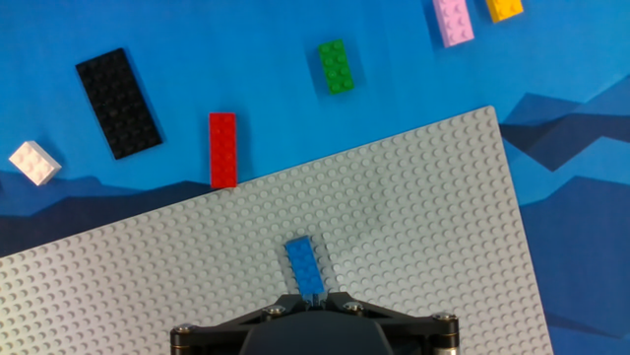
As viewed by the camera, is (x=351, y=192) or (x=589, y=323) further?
(x=589, y=323)

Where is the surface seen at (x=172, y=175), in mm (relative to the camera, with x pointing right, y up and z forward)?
(-97, 6, 296)

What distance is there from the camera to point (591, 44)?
0.30 metres

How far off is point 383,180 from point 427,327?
176 mm

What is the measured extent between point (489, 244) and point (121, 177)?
0.832 ft

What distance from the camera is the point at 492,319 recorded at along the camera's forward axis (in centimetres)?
31.7

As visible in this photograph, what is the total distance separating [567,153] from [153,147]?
280 mm

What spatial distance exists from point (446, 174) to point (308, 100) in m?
0.10

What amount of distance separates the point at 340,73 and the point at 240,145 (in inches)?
3.16

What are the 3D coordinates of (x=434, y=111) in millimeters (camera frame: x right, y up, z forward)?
(78, 48, 298)

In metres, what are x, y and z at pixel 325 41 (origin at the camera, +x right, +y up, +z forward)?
(0.004, 0.092, 0.288)

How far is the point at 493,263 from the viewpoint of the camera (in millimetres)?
311

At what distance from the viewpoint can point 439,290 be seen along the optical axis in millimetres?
312

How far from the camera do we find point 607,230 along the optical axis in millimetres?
315

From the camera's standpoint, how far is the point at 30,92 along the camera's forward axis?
28.5cm

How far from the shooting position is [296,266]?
29.6 cm

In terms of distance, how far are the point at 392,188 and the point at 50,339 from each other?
25.6 centimetres

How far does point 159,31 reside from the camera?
28.3 cm

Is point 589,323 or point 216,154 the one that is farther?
point 589,323

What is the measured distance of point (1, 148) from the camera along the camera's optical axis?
0.29 metres
